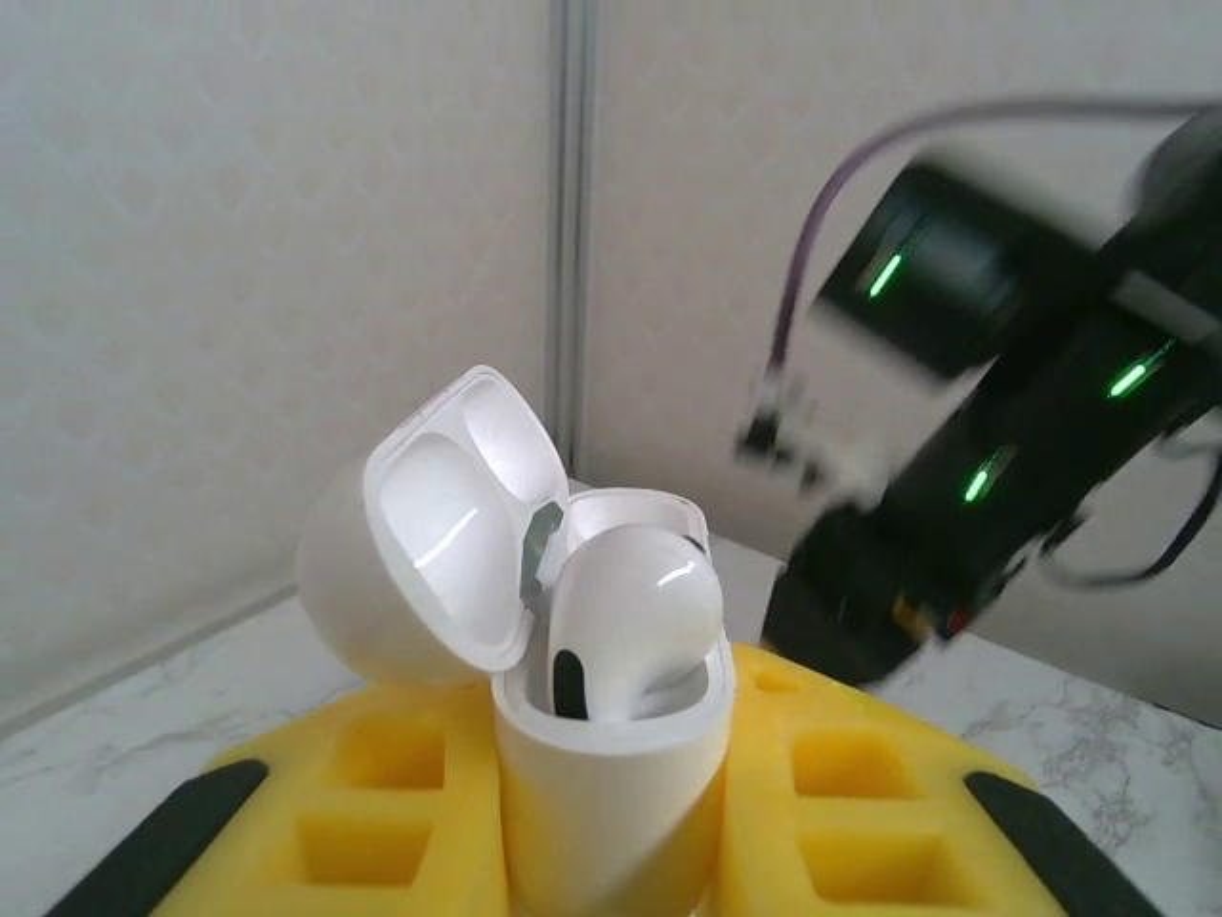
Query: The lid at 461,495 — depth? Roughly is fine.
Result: 0.07 meters
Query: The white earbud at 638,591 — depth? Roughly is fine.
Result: 0.06 meters
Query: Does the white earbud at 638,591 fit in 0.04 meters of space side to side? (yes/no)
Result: Yes
